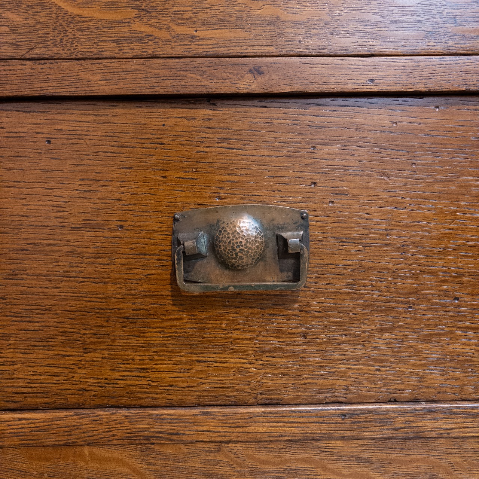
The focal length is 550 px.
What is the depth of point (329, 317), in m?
0.372
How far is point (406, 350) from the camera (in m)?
0.375
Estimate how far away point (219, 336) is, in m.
0.371
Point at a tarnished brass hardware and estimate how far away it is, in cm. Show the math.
Pixel: (240, 247)
Edge pixels: (172, 250), (308, 246)
Apparent span = sqrt((308 - 172)**2 + (250 - 246)**2) = 136 px
True span ~ 9.0 cm
Distance from the camera = focal length * true span / apparent span = 550 * 9.0 / 136 = 36.4 cm
